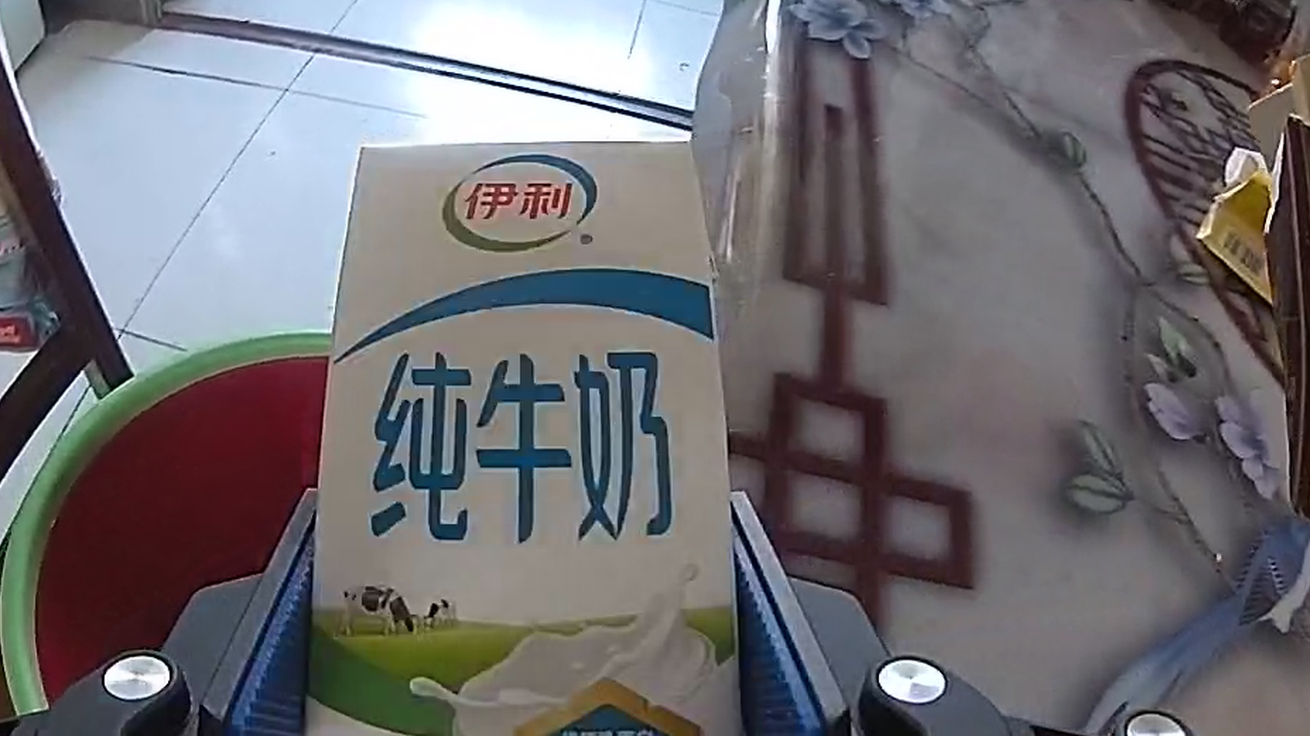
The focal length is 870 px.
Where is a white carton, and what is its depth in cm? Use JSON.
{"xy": [522, 678], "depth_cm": 9.3}
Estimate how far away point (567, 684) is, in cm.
9.3
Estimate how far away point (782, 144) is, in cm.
36.3
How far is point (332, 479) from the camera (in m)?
0.105
